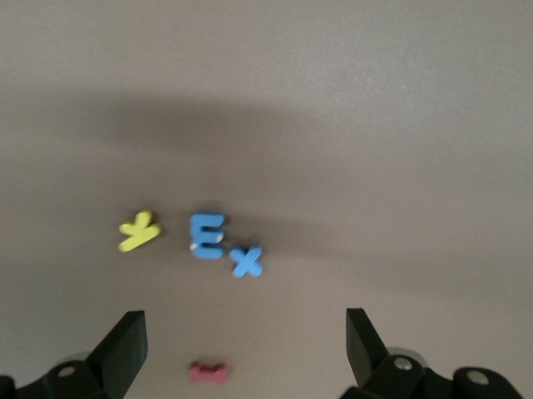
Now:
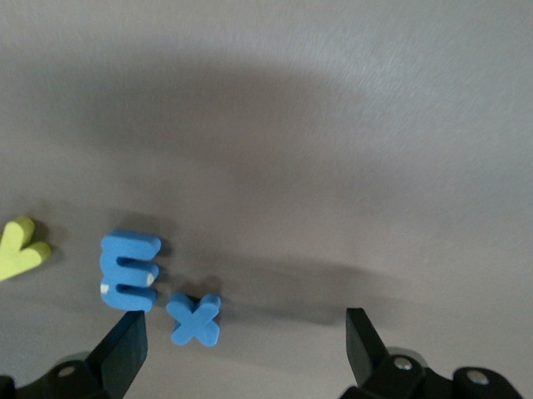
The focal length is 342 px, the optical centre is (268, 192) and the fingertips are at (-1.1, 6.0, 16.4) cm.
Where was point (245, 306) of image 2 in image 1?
[275, 250]
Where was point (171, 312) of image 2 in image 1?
[231, 257]
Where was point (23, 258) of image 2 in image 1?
[147, 233]
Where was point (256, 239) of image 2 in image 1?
[277, 209]
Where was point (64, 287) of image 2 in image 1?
[170, 248]
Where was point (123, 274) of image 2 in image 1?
[203, 236]
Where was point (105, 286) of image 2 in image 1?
[194, 245]
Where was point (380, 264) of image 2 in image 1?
[351, 217]
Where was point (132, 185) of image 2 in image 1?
[205, 184]
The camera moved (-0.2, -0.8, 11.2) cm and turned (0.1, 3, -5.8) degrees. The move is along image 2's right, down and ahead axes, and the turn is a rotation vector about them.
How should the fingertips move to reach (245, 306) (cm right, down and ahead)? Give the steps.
Same point in image 1: (275, 250)
Lens distortion: small
Without the rotation = (275, 250) rotated by (-0.1, -3, 5.8) degrees = (251, 250)
Parallax in y = 250 - 306 = -56 px
Pixels from centre = 250 - 192 = 58 px
Depth = (focal length * move down - pixels from centre * move ahead) / parallax = (342 * (-0.8) - 58 * 11.2) / (-56) = (-273.6 - 649.6) / (-56) = -923.2 / (-56) = 16.5 cm
Right of the camera = (x - centre x) * depth / focal length = (245 - 268) * 16.5 / 342 = -1.1 cm
Down from the camera = (y - centre y) * depth / focal length = (306 - 192) * 16.5 / 342 = 5.5 cm
Offset = (right, down, depth) - fingertips = (-1.1, 5.5, 16.5) - (-1.1, 6.0, 16.4) = (0.0, -0.5, 0.1) cm
Between the fingers? yes
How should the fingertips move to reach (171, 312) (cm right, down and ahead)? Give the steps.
Same point in image 1: (231, 257)
Lens distortion: small
Without the rotation = (231, 257) rotated by (-0.1, -3, 5.8) degrees = (206, 253)
Parallax in y = 253 - 312 = -59 px
Pixels from centre = 253 - 192 = 61 px
Depth = (focal length * move down - pixels from centre * move ahead) / parallax = (342 * (-0.8) - 61 * 11.2) / (-59) = (-273.6 - 683.2) / (-59) = -956.8 / (-59) = 16.2 cm
Right of the camera: about -4.7 cm
Down from the camera: about 5.8 cm
Offset = (right, down, depth) - fingertips = (-4.7, 5.8, 16.2) - (-1.1, 6.0, 16.4) = (-3.6, -0.2, -0.2) cm
Between the fingers? maybe
